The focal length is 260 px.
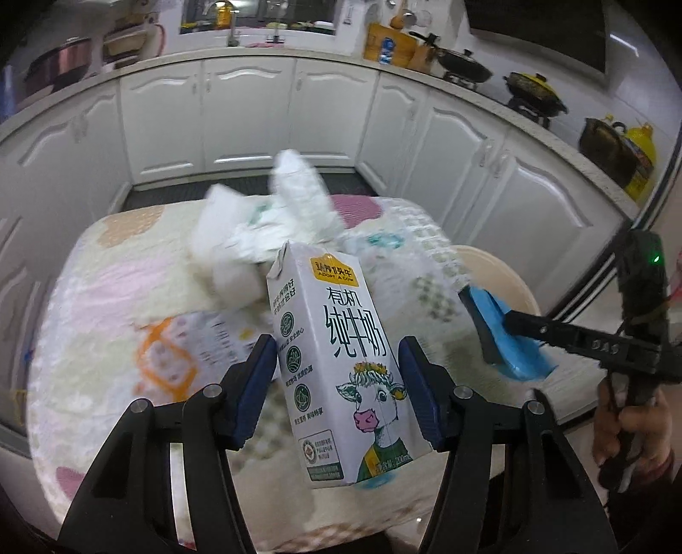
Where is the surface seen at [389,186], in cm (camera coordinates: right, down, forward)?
(26.1, -47.7, 127.1)

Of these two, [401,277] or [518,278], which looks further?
[518,278]

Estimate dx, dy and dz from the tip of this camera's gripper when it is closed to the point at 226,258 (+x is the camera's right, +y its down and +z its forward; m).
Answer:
(-0.085, -0.051, 0.058)

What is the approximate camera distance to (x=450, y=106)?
2.505 ft

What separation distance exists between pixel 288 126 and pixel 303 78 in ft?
0.941

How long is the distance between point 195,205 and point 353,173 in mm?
1402

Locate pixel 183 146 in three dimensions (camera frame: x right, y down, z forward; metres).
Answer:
(-0.811, -0.700, 1.073)

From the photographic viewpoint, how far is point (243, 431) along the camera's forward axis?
0.069 m

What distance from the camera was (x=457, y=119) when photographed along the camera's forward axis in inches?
29.84

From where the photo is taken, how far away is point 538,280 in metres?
0.604

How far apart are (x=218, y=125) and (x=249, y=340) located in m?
1.307

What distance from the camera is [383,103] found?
1.143 metres

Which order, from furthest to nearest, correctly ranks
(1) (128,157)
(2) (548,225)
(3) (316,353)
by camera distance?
1. (1) (128,157)
2. (2) (548,225)
3. (3) (316,353)

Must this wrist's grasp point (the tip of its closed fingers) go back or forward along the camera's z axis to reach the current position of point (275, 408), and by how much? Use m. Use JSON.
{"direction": "forward", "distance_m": 0.055}

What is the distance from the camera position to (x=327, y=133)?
4.361 ft

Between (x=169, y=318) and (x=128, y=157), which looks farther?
(x=128, y=157)

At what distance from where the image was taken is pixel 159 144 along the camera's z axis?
99.9 centimetres

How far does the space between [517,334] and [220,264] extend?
0.243 m

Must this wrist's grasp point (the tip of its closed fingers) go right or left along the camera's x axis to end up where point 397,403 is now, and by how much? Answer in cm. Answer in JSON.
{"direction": "right", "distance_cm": 2.6}

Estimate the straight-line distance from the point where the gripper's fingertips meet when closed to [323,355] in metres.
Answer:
0.031

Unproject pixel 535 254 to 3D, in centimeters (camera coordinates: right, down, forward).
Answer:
(57.2, -7.5, 60.4)

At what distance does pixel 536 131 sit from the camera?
47.6 centimetres

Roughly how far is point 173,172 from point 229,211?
1331mm

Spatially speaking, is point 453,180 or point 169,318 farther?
point 453,180

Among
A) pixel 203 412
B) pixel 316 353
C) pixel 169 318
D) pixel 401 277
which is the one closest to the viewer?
pixel 203 412

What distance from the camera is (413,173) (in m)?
1.072

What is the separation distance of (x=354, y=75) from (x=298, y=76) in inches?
11.86
